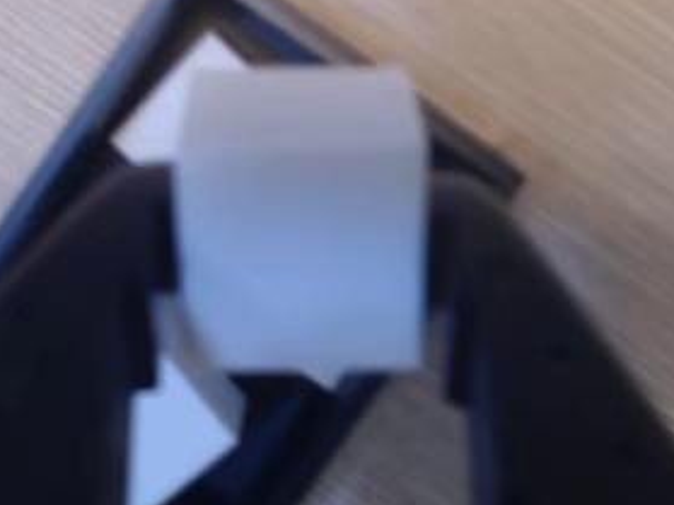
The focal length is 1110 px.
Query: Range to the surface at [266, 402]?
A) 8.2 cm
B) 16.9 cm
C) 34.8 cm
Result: B
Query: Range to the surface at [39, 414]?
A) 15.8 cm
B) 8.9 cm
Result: B
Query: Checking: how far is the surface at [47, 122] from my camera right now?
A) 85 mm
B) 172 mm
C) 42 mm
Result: B
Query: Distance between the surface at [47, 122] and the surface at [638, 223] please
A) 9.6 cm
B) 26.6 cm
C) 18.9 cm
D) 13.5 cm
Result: A
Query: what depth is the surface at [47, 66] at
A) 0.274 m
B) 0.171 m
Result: B
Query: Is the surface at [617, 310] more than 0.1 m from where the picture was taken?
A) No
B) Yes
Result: B
